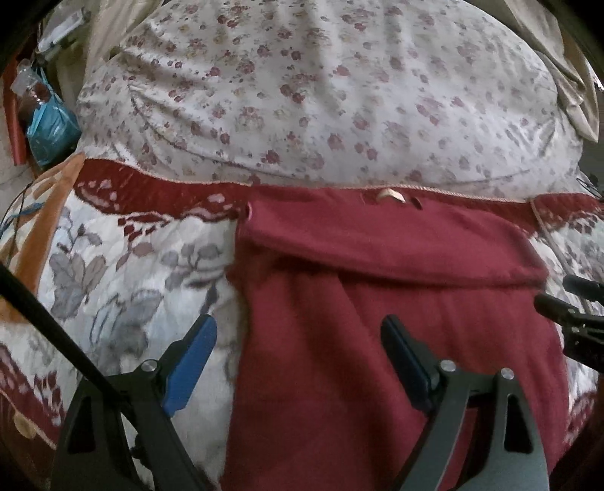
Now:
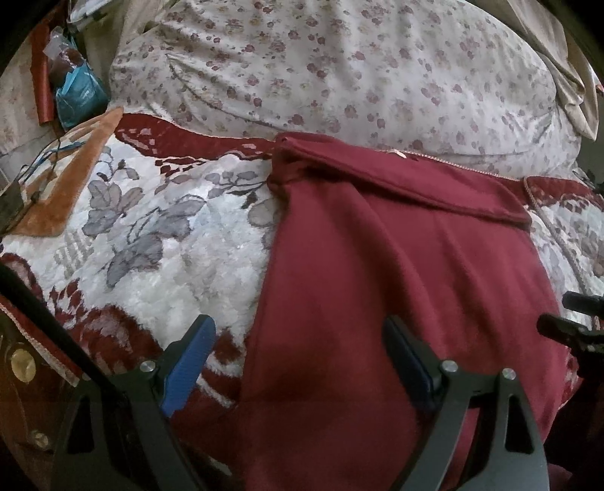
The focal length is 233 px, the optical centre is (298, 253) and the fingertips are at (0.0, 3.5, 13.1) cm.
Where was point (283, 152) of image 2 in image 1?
[243, 240]
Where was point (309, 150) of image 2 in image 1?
[277, 235]
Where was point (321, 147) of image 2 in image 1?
[297, 218]
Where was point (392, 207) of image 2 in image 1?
[387, 296]
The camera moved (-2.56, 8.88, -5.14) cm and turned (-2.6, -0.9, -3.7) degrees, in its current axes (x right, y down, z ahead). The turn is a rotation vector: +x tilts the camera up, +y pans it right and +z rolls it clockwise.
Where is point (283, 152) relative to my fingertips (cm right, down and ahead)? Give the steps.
In image 1: (243, 240)
Lens distortion: too large to triangulate
Estimated depth: about 24.0 cm
Right of the camera: about -1.7 cm
Down from the camera: about -11.2 cm
Offset = (right, down, depth) - fingertips = (-1.7, -11.2, 24.0) - (0.0, 3.5, 13.1) = (-1.7, -14.7, 10.9) cm
Between the fingers? no
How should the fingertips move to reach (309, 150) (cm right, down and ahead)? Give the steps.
In image 1: (277, 235)
Lens distortion: too large to triangulate
Estimated depth: about 23.6 cm
Right of the camera: about 1.1 cm
Down from the camera: about -11.2 cm
Offset = (right, down, depth) - fingertips = (1.1, -11.2, 23.6) - (0.0, 3.5, 13.1) = (1.1, -14.7, 10.5) cm
Between the fingers? no
